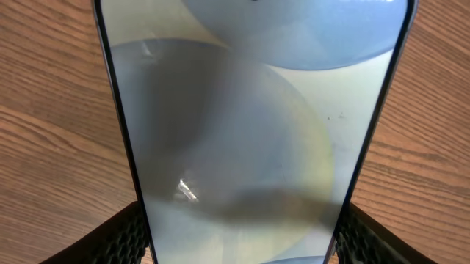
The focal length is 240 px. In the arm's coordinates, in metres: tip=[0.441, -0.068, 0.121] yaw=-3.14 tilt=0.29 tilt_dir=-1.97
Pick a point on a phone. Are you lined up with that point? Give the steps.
Phone: at (250, 79)
Where the gripper would land: (233, 216)
Offset right in the image ≈ 0.001 m
Offset up in the image ≈ 0.053 m
Image right, in the arm's axes = (cos(yaw), sin(yaw)) = (cos(-3.14), sin(-3.14)) = (-1.000, -0.002)
Image up, in the arm's axes = (-sin(yaw), cos(yaw)) = (0.002, -1.000)
Move = offset right · image right + offset up · image up = 0.001 · (-1.000, -0.002) + 0.053 · (0.002, -1.000) = (-0.001, -0.053) m
Goal = tip + move = (0.441, -0.068) + (-0.001, -0.053) = (0.440, -0.121) m
Length of the move = √((-0.001)² + (-0.053)²) = 0.053 m
Lined up (within 0.02 m)? 0.053 ≥ 0.02, so no
